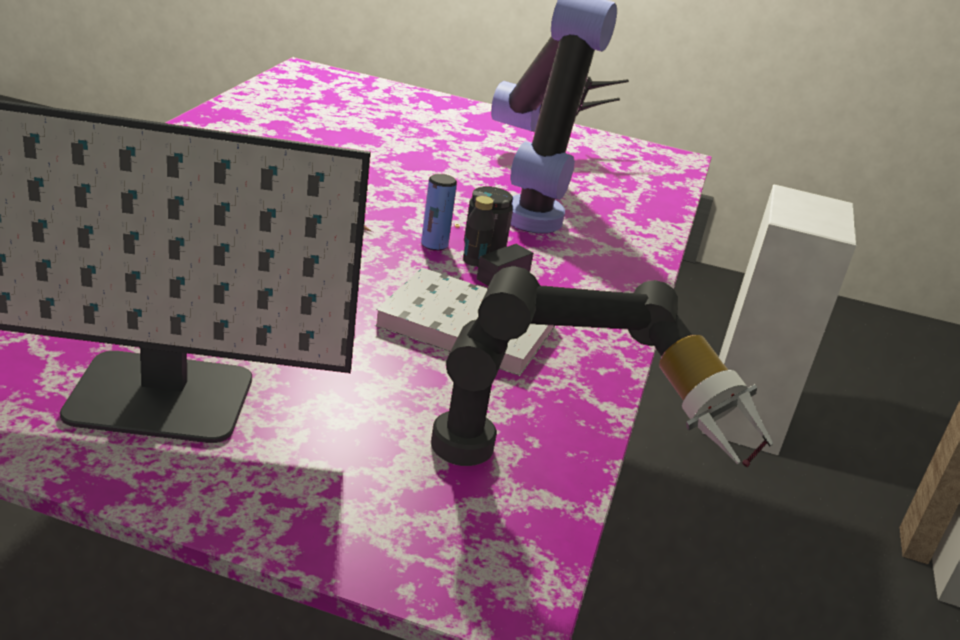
**Question:** depth from camera for point <202, 365>
(in feet) No need to be exact.
**Answer:** 5 ft, roughly.

**Question:** How far away does the monitor at <177, 260> sit from the point where this was shot? (in feet) No need to be exact.
**Answer:** The camera is 4 ft from the monitor at <177, 260>.

**Question:** Work out how far the can at <438, 211> is from the camera's viewpoint. (in feet) No need to be exact.
**Answer:** It's 6 ft away.

**Question:** distance camera the box at <503, 260>
(in feet) No need to be exact.
**Answer:** That's 6 ft.

**Question:** Between point <95, 400> and the bottle at <479, 231>, which is nearer the lens?
**Answer:** Looks like point <95, 400>.

**Question:** Report the depth value at point <439, 207>. (in feet) No need to be exact.
**Answer:** 6 ft from the camera.

